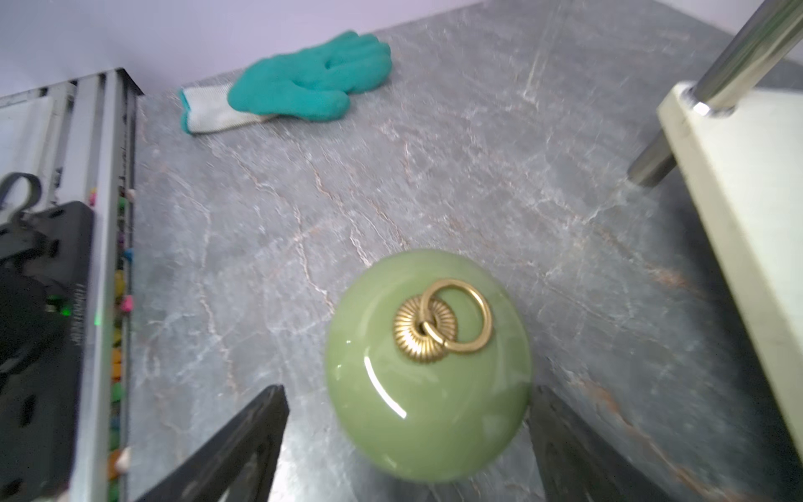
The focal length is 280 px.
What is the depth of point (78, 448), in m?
0.156
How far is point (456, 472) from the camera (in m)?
0.085
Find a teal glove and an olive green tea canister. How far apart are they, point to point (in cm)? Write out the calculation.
Teal glove: pixel (299, 84), depth ≈ 29.3 cm
Olive green tea canister: pixel (430, 367), depth ≈ 8.9 cm
Offset across the image ≈ 22.5 cm
Depth offset = 29.3 − 8.9 = 20.4 cm
Distance = √(offset across the image² + depth offset²) = √(22.5² + 20.4²) = 30.4 cm
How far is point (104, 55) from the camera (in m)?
0.328
